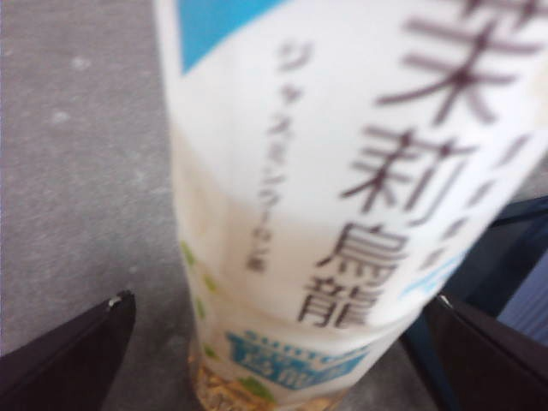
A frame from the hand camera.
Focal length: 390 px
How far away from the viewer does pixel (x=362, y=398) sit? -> 16.7 centimeters
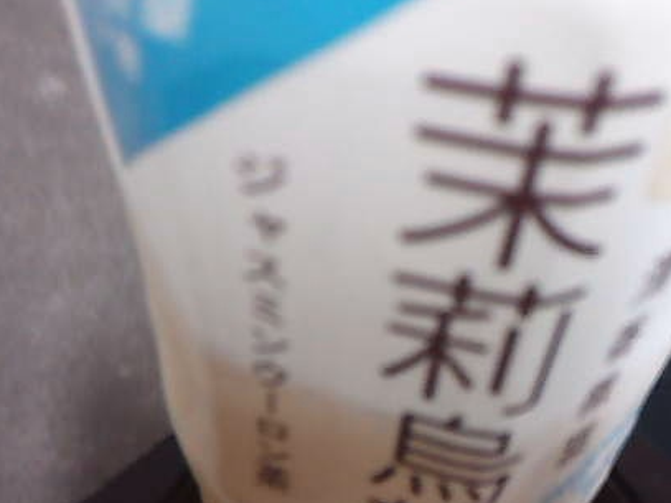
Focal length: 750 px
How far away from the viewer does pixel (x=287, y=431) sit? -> 6.9 centimeters
